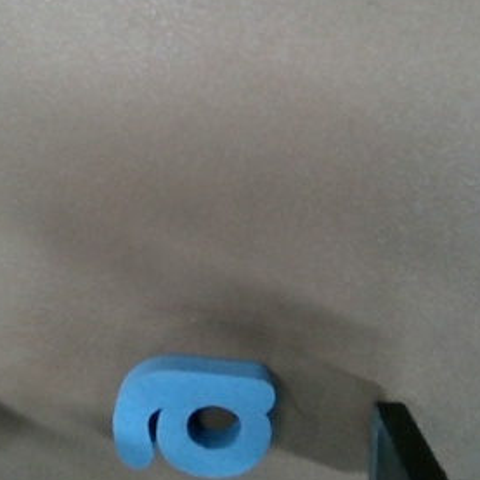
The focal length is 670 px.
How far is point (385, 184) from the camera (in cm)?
13.9
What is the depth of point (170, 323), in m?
0.144
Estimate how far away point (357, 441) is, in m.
0.149
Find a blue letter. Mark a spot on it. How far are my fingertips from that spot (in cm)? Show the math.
Where the fingertips would meet: pixel (174, 432), depth ≈ 16.4 cm
Blue letter: pixel (167, 392), depth ≈ 13.9 cm
Forward = object depth − fingertip depth = 13.9 − 16.4 = -2.5 cm
Right of the fingertips ≈ 0.0 cm
Down from the fingertips ≈ -1.8 cm
Distance = √(forward² + right² + down²) = √((-2.5)² + 0.0² + (-1.8)²) = 3.1 cm
